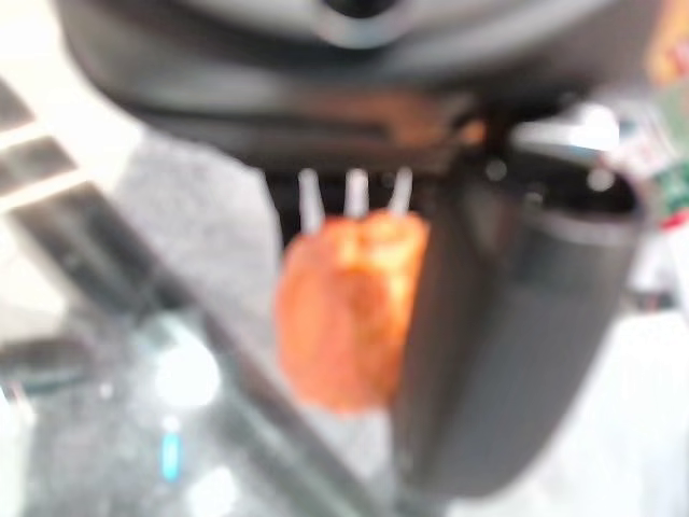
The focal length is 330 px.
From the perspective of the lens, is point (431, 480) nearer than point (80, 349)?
Yes

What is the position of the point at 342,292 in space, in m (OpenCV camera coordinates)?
(-0.005, 0.006, 0.095)

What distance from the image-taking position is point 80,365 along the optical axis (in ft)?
0.373

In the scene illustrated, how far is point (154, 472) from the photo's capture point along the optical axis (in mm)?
116

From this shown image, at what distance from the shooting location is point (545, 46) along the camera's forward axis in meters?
0.042

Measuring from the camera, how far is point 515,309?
0.155 ft

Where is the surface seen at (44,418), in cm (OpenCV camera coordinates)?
(-10.2, 4.8, 10.5)

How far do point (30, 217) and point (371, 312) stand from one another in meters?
0.129

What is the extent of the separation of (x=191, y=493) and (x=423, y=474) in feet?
0.317

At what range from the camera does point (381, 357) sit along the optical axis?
0.093m

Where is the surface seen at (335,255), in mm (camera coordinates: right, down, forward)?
(-7, -5, 101)

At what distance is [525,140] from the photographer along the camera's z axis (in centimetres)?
5.0

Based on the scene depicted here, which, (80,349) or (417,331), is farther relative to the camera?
(80,349)

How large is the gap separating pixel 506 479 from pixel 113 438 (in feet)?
0.409

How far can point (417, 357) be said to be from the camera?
6.4 cm

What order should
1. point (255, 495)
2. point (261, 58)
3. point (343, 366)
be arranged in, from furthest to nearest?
point (255, 495), point (343, 366), point (261, 58)

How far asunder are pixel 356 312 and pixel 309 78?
6.2 centimetres

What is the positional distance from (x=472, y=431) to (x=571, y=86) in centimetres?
5.9

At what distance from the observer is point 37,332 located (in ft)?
0.363

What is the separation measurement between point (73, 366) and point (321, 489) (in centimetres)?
10.7

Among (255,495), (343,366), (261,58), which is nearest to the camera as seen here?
(261,58)

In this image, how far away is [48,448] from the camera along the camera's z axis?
10.3 centimetres

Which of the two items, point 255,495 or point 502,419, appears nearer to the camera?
point 502,419
